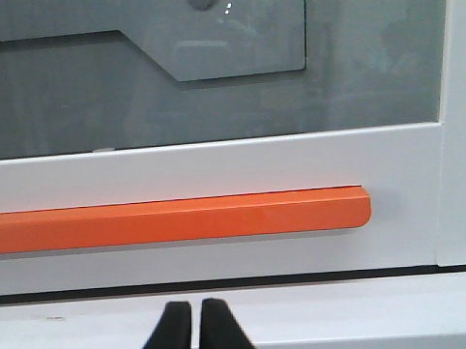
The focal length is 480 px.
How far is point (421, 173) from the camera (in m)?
0.323
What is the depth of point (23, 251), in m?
0.335
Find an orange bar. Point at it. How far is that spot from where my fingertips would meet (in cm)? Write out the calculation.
Where the fingertips would meet: at (194, 336), depth ≈ 12.0 cm
Orange bar: at (341, 207), depth ≈ 31.5 cm
Forward = object depth - fingertip depth = 31.5 - 12.0 = 19.5 cm
Right of the fingertips ≈ 9.7 cm
Down from the fingertips ≈ -3.7 cm
Distance = sqrt(forward^2 + right^2 + down^2) = sqrt(19.5^2 + 9.7^2 + (-3.7)^2) = 22.1 cm
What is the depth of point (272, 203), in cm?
31.7
